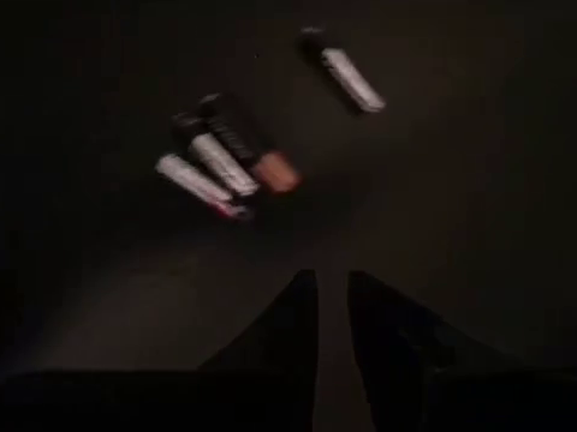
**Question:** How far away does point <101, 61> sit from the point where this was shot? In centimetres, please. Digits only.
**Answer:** 16.2

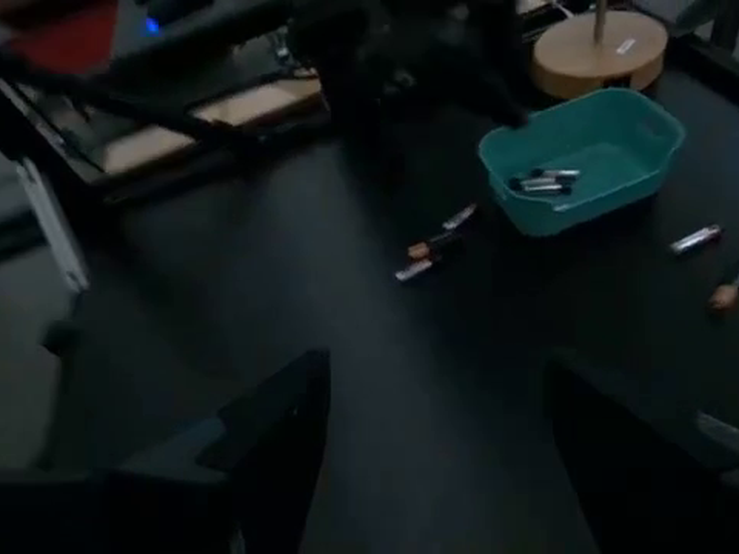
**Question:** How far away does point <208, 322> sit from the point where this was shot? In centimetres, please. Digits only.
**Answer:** 48.9

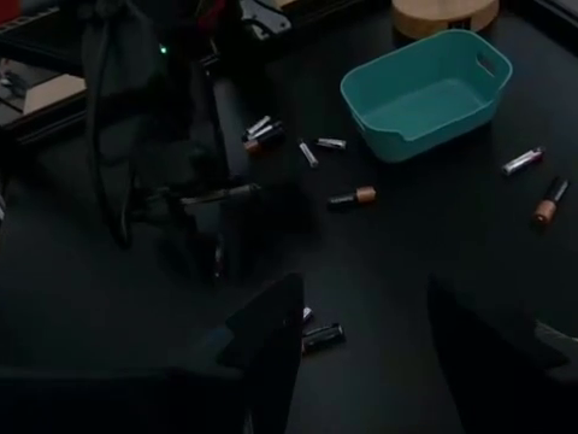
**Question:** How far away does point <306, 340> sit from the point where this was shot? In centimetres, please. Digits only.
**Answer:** 32.4

